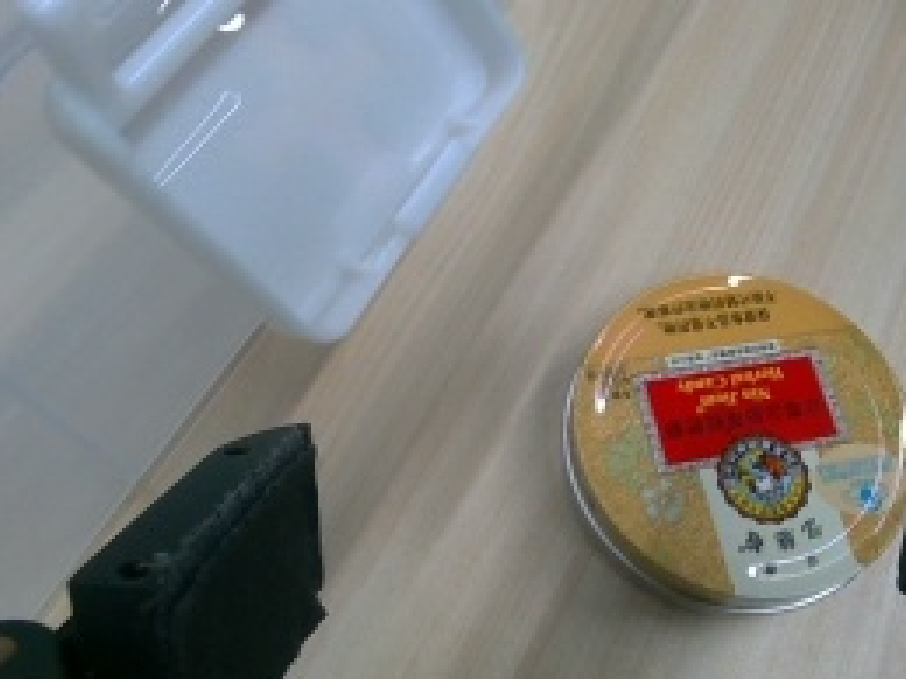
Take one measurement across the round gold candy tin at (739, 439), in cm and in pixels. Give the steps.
Physical span: about 7.0 cm
Endpoints: (739, 278), (739, 610)
Span in pixels = 610 - 278 = 332 px
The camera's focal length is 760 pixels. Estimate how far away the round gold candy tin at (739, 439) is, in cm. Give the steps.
Distance = focal length * physical span / span in pixels = 760 * 7.0 / 332 = 16.0 cm
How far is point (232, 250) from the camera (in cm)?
10.7
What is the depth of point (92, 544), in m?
0.153
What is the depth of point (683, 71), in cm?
21.8
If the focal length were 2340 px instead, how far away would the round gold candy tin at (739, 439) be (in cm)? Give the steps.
Distance = focal length * physical span / span in pixels = 2340 * 7.0 / 332 = 49.3 cm
